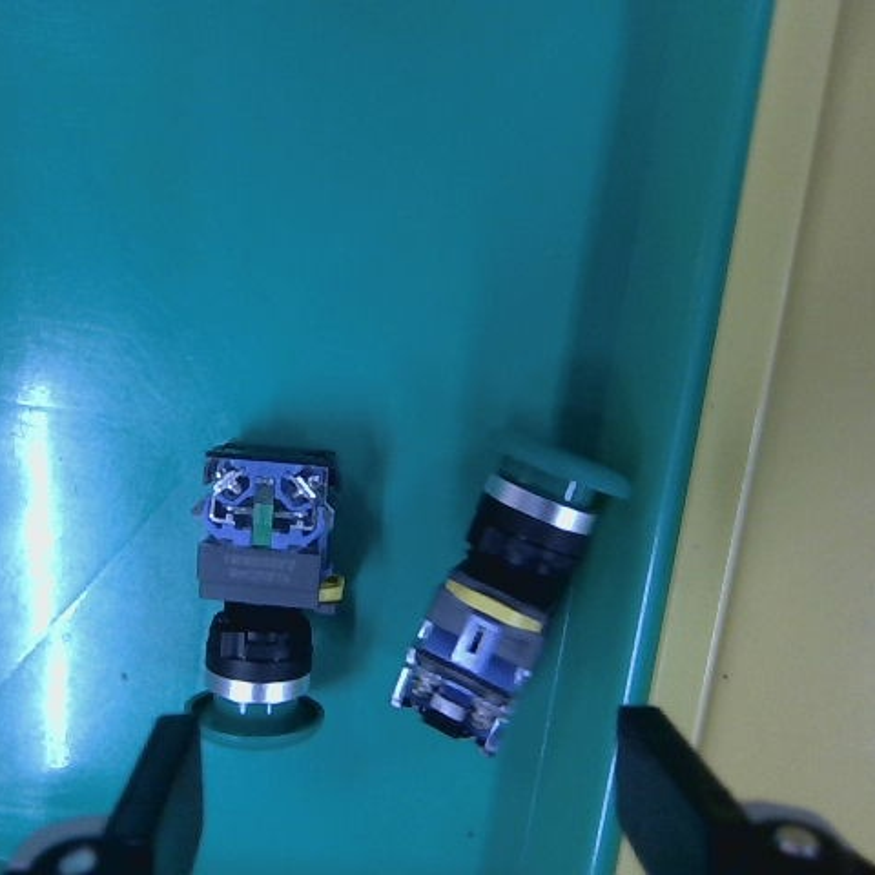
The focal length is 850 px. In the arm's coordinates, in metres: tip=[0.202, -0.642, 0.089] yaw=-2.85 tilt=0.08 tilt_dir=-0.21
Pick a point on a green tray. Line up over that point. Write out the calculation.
Green tray: pixel (81, 245)
Going straight down, the gripper lands at: (405, 607)
Error right in the image ~ -0.090 m
Error up in the image ~ 0.107 m
Image right, in the arm's axes = (cos(yaw), sin(yaw)) = (cos(-2.85), sin(-2.85)) = (-0.958, -0.287)
Image up, in the arm's axes = (-sin(yaw), cos(yaw)) = (0.287, -0.958)
Move = error right * image right + error up * image up = -0.090 * (-0.958, -0.287) + 0.107 * (0.287, -0.958) = (0.117, -0.077) m
New position = tip + move = (0.202, -0.642) + (0.117, -0.077) = (0.319, -0.719) m
Distance to move = sqrt(0.117**2 + (-0.077)**2) = 0.140 m
Lined up to begin with (within 0.02 m)? 0.140 >= 0.02, so no
